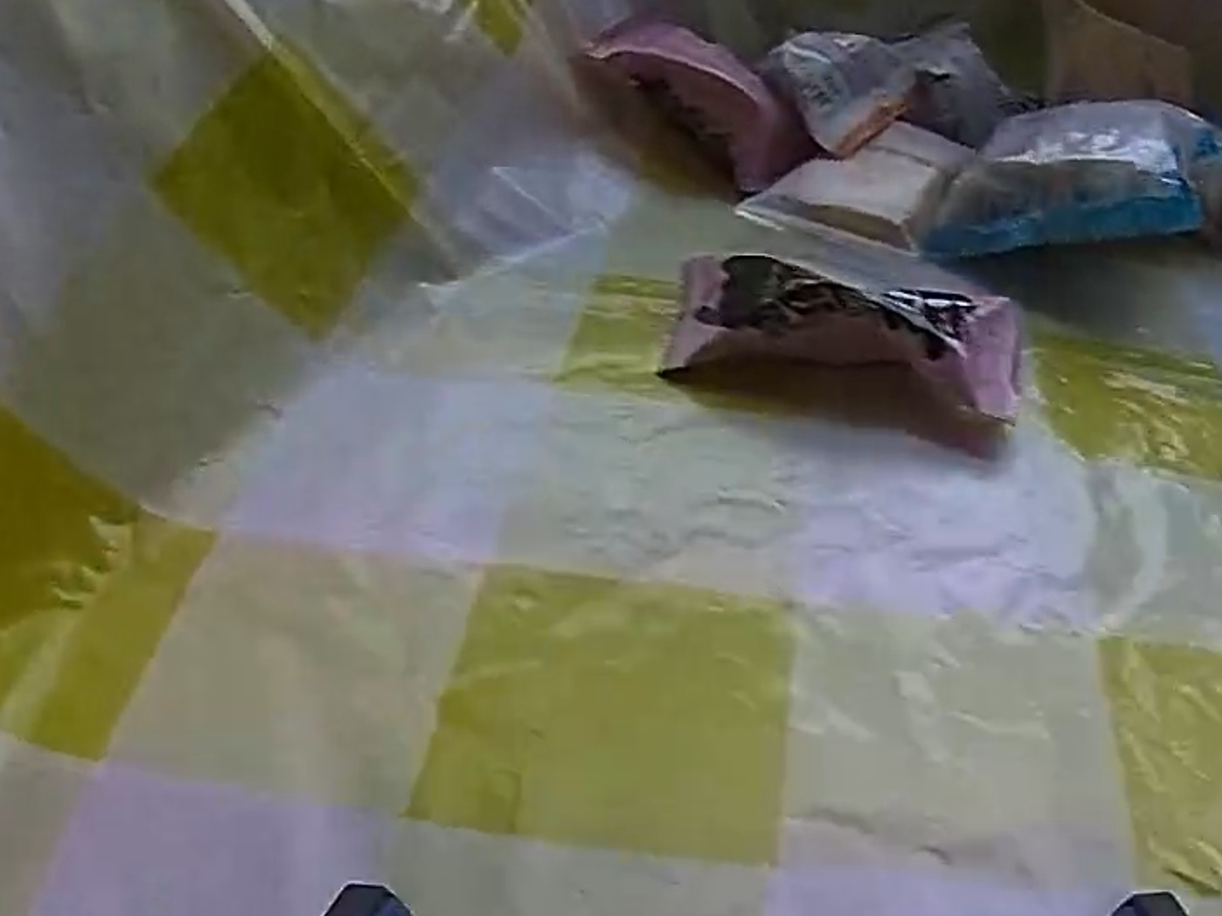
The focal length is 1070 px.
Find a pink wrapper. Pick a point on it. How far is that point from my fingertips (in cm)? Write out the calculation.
Where the fingertips would meet: pixel (750, 895), depth ≈ 13.1 cm
Pink wrapper: pixel (748, 306), depth ≈ 23.3 cm
Forward = object depth − fingertip depth = 23.3 − 13.1 = 10.2 cm
Right of the fingertips ≈ -0.1 cm
Down from the fingertips ≈ -10.4 cm
Total distance = √(forward² + right² + down²) = √(10.2² + (-0.1)² + (-10.4)²) = 14.6 cm
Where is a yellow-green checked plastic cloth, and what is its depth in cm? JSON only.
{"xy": [33, 431], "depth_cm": 16.7}
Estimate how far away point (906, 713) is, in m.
0.176
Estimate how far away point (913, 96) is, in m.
0.320
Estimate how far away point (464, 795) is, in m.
0.157
